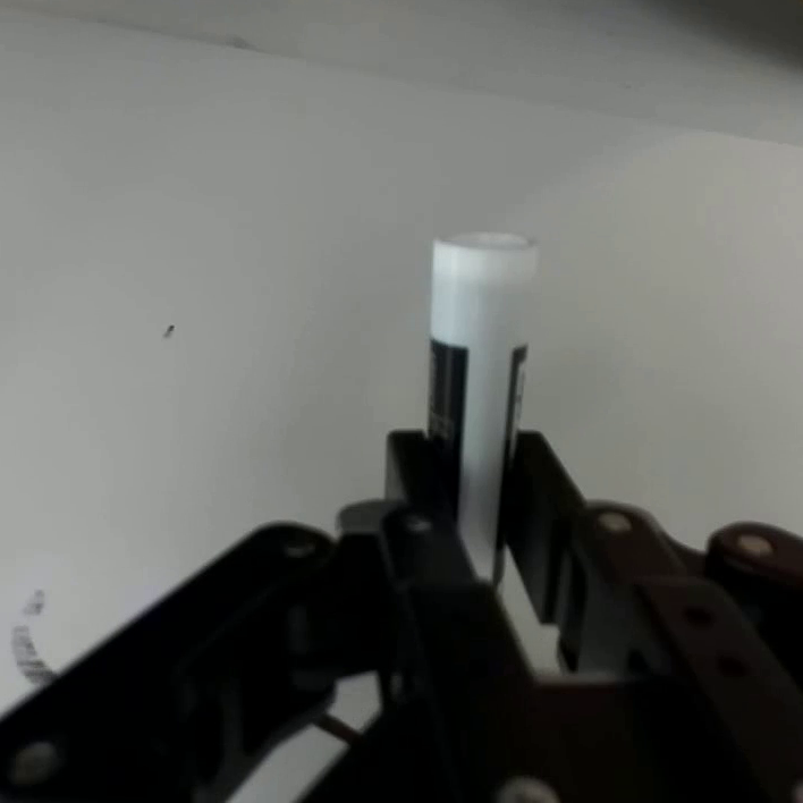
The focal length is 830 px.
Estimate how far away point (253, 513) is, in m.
0.241
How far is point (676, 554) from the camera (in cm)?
12.4
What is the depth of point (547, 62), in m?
0.555
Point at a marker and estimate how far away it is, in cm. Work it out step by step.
Position in the image: (481, 293)
Endpoints: (427, 396), (520, 406)
Size in the image = √((520 - 427)² + (406 - 396)²) = 94 px
True size ≈ 1.7 cm
Distance from the camera = focal length · true size / size in the image = 830 · 1.7 / 94 = 15.0 cm
